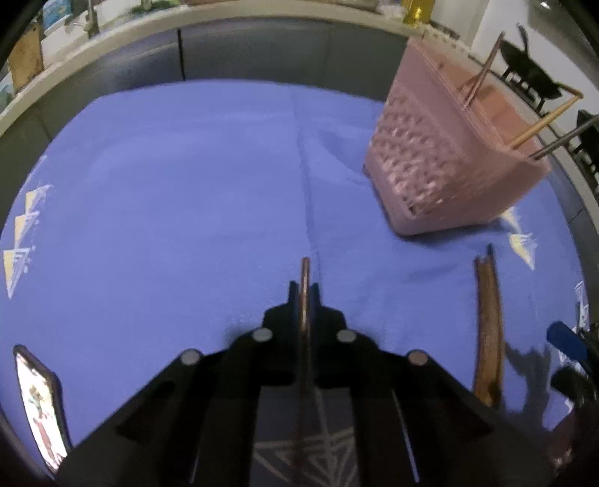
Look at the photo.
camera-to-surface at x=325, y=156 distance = 19.3 cm
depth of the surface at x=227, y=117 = 20.6 cm
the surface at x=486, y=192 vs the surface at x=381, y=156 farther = the surface at x=381, y=156
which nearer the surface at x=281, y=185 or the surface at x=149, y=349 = the surface at x=149, y=349
